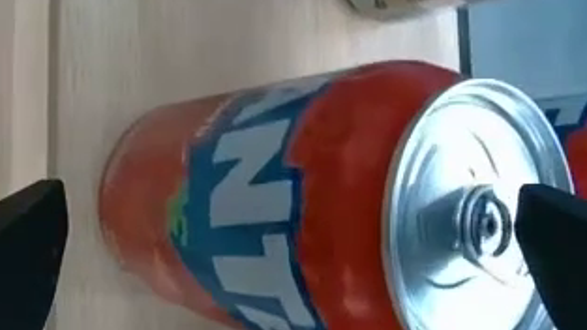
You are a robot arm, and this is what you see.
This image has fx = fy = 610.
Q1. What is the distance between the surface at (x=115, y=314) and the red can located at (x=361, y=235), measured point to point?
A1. About 119 mm

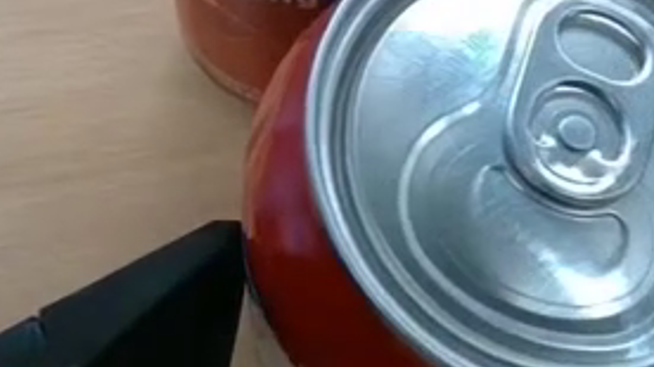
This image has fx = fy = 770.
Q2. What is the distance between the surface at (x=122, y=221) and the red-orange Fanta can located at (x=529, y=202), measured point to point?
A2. About 139 mm

